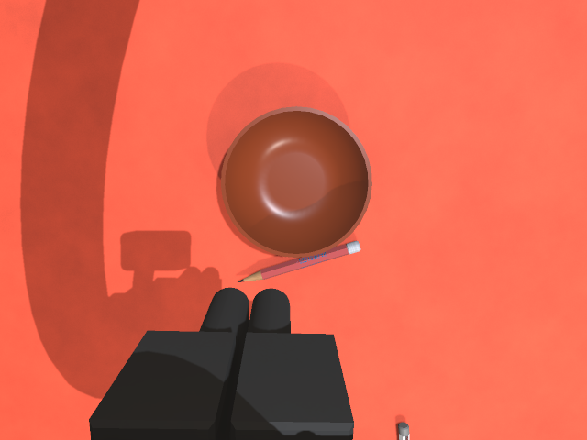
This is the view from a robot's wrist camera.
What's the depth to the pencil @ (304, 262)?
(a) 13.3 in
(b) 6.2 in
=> (a)
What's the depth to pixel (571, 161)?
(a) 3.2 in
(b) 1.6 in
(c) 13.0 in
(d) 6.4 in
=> (c)
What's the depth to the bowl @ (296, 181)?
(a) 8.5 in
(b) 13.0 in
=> (b)
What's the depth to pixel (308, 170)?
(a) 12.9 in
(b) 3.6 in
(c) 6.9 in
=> (a)
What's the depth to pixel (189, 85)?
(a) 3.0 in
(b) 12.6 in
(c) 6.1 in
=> (b)
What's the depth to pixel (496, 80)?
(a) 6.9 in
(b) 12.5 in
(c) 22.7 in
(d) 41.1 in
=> (b)
